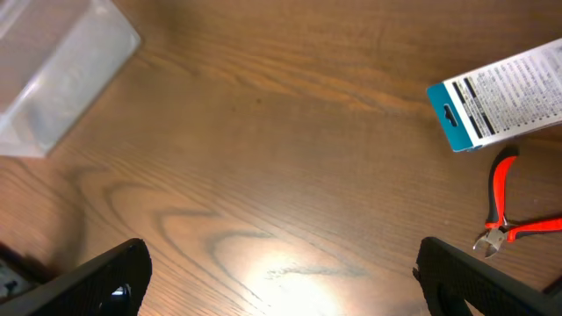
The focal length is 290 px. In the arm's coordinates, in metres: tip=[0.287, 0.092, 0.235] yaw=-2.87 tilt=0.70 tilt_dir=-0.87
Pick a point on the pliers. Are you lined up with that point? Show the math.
Pliers: at (500, 232)
Going straight down, the gripper lands at: (350, 227)
Error right in the image ≈ 0.141 m
Error up in the image ≈ -0.002 m
Image right, in the arm's axes = (cos(yaw), sin(yaw)) = (cos(-2.87), sin(-2.87)) = (-0.963, -0.268)
Image up, in the arm's axes = (-sin(yaw), cos(yaw)) = (0.268, -0.963)
Move = error right * image right + error up * image up = 0.141 * (-0.963, -0.268) + (-0.002) * (0.268, -0.963) = (-0.136, -0.036) m
Target = tip + move = (0.287, 0.092) + (-0.136, -0.036) = (0.151, 0.056) m
Distance to move = sqrt((-0.136)^2 + (-0.036)^2) = 0.141 m
Lined up (within 0.02 m)? 0.141 >= 0.02, so no
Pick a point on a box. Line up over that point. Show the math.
Box: at (498, 102)
Going straight down, the gripper lands at: (350, 227)
Error right in the image ≈ 0.148 m
Error up in the image ≈ 0.122 m
Image right, in the arm's axes = (cos(yaw), sin(yaw)) = (cos(-2.87), sin(-2.87)) = (-0.963, -0.268)
Image up, in the arm's axes = (-sin(yaw), cos(yaw)) = (0.268, -0.963)
Move = error right * image right + error up * image up = 0.148 * (-0.963, -0.268) + 0.122 * (0.268, -0.963) = (-0.110, -0.157) m
Target = tip + move = (0.287, 0.092) + (-0.110, -0.157) = (0.177, -0.065) m
Distance to move = sqrt((-0.110)^2 + (-0.157)^2) = 0.192 m
Lined up already (within 0.02 m)? 0.192 >= 0.02, so no
